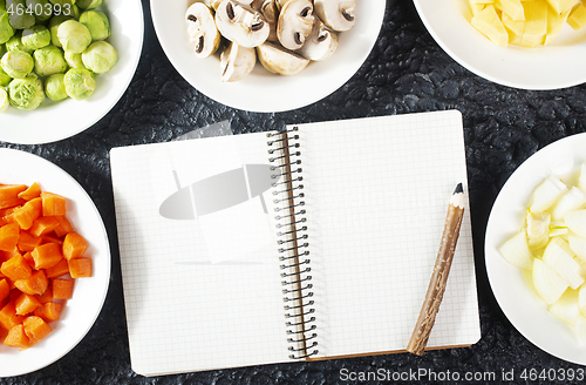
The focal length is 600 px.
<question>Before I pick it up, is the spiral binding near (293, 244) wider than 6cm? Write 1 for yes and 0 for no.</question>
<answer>0</answer>
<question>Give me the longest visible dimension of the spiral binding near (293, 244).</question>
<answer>close to 20.9cm</answer>
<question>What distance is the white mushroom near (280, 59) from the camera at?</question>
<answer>49.6cm from the camera.</answer>
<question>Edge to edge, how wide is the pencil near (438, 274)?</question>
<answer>1.2cm, roughly.</answer>
